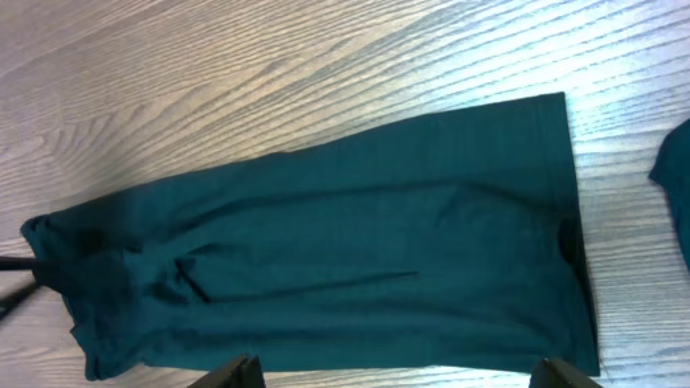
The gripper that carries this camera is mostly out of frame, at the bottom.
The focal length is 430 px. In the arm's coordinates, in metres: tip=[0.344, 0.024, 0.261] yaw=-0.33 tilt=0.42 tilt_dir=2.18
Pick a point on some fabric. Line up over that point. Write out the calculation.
Fabric: pixel (370, 250)
Going straight down, the gripper lands at: (510, 207)
Error right in the picture ≈ -0.121 m
Error up in the picture ≈ -0.047 m
Picture right, in the arm's axes = (cos(yaw), sin(yaw)) = (cos(-0.33), sin(-0.33)) = (0.946, -0.324)
Picture up, in the arm's axes = (-sin(yaw), cos(yaw)) = (0.324, 0.946)
Move = error right × picture right + error up × picture up = -0.121 × (0.946, -0.324) + (-0.047) × (0.324, 0.946) = (-0.130, -0.005) m
Goal = tip + move = (0.344, 0.024) + (-0.130, -0.005) = (0.214, 0.019) m
Length of the move = √((-0.130)² + (-0.005)²) = 0.130 m
Lined up to begin with (within 0.02 m)? 0.130 ≥ 0.02, so no
